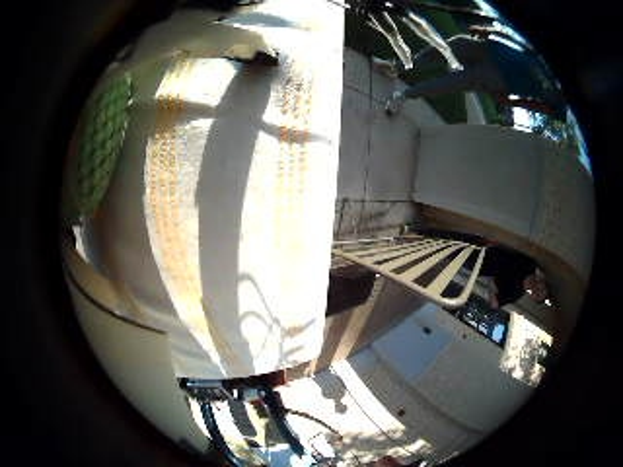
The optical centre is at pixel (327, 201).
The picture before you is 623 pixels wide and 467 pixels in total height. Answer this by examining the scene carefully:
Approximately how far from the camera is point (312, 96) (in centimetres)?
6.3

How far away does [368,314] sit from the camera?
5.363 ft

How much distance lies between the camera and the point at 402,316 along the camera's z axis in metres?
2.361

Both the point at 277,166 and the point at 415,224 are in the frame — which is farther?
the point at 415,224

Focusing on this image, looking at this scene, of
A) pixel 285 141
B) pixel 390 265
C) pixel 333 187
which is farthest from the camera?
pixel 390 265

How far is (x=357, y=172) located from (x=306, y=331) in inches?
38.87

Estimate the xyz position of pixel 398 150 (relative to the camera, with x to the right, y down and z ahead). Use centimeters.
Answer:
(64.3, -56.2, 111.5)

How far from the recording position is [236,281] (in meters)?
0.068

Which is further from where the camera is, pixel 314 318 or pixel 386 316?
pixel 386 316

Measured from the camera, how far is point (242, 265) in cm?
6.8

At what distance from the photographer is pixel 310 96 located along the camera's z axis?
2.47 inches

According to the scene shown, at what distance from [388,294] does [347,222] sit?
4.525 ft

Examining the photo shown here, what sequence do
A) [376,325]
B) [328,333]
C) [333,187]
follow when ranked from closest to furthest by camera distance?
[333,187]
[328,333]
[376,325]

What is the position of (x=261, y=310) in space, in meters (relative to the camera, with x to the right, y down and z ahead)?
(-0.040, 0.061, 0.079)

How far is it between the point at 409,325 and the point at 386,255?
3724 millimetres

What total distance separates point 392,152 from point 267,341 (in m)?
1.328

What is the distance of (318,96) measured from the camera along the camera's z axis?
65mm

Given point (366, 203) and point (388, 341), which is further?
point (388, 341)

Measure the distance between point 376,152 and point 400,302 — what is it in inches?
91.78

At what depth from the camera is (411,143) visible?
3.872 ft

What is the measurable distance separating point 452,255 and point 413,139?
47.39 inches

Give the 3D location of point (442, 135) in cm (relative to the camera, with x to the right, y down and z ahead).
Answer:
(107.3, -72.5, 96.7)

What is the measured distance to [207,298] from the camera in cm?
6.1
